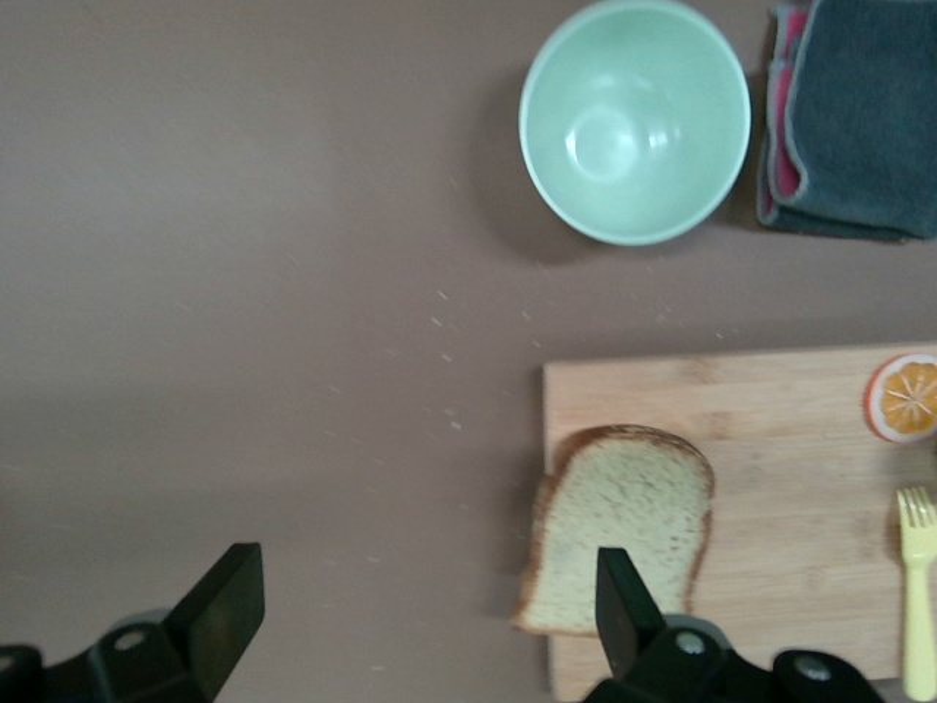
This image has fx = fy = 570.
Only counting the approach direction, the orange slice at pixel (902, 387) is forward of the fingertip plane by 0.192 m.
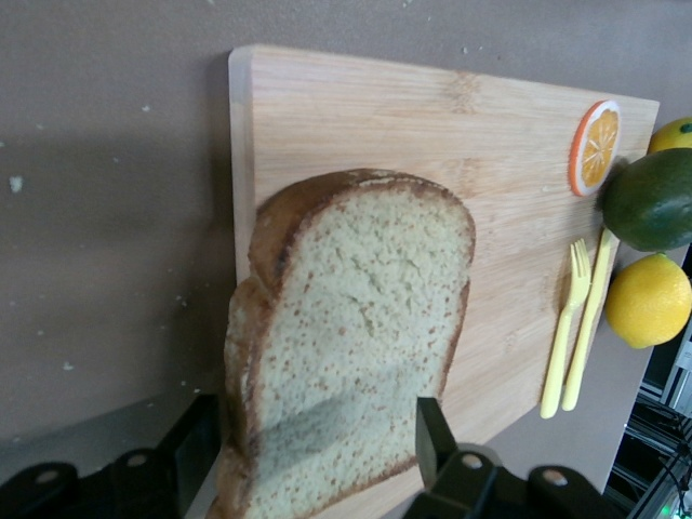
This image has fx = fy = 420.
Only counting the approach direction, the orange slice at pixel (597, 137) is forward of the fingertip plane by 0.105 m.
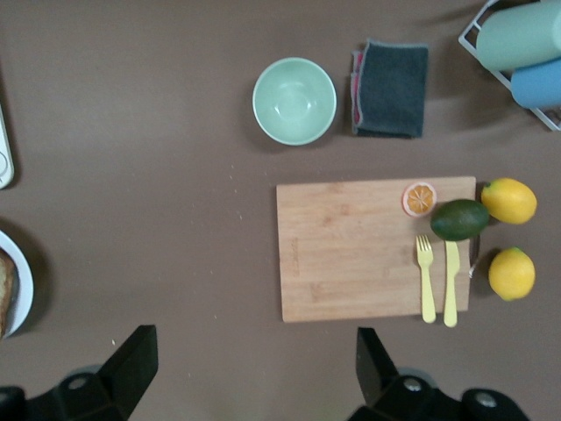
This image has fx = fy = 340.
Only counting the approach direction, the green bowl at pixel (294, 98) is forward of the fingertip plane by 0.381 m.
